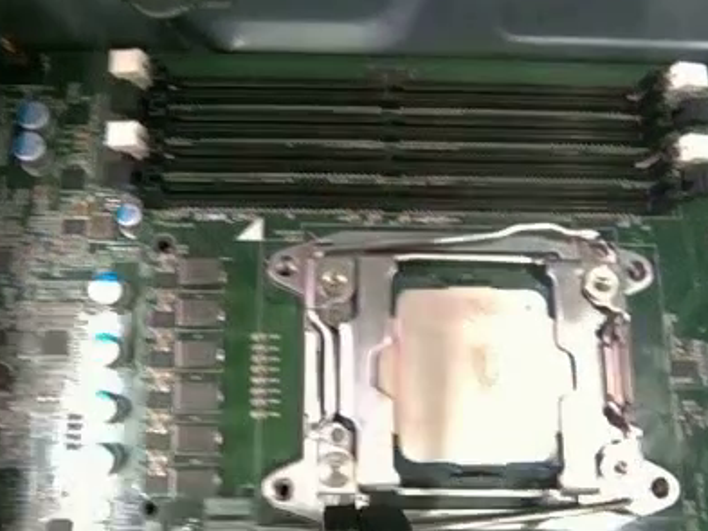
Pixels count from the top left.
Tell me: pixel (364,528) or the cpu cover at (348,364), which is nearer the camera?
Answer: pixel (364,528)
Tell me the distance from the viewpoint to pixel (240,33).
Answer: around 198 mm
For this image, determine the depth of pixel (145,461).
Answer: around 173 mm
Estimate depth: pixel (597,411).
Answer: around 180 mm
How far off is pixel (301,348) from whoever took this picture?
Answer: around 183 mm
please estimate depth for pixel (49,418)
Answer: around 173 mm
